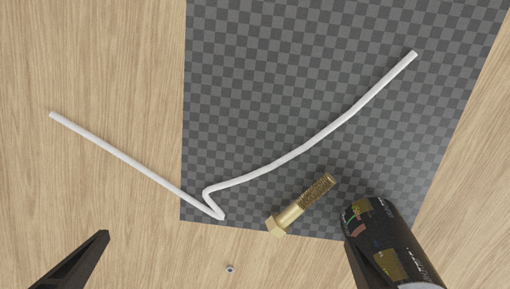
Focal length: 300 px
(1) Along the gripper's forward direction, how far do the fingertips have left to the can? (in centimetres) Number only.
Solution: 10.7
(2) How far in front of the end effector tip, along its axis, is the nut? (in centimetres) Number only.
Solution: 18.7
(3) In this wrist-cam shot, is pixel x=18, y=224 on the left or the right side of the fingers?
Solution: left
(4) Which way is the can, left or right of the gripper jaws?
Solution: right
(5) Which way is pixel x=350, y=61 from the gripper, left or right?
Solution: right
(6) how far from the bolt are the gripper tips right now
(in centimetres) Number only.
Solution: 20.3
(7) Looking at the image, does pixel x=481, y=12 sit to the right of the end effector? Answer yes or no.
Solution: Yes
